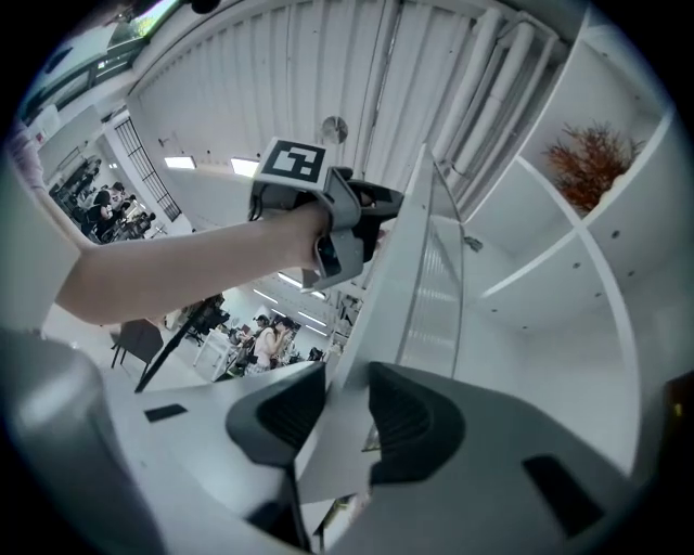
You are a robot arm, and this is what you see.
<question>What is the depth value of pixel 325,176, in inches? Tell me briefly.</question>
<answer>Pixel 325,176 lies at roughly 5.2in from the camera.</answer>
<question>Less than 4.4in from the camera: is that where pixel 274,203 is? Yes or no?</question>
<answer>no</answer>
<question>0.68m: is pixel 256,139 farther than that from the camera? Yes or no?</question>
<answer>yes</answer>
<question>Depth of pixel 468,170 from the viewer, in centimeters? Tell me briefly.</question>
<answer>Pixel 468,170 lies at roughly 75.6cm from the camera.</answer>
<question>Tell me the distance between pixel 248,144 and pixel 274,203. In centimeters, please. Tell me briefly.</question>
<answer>Measured in 3D, the distance from pixel 248,144 to pixel 274,203 is 245.0cm.</answer>
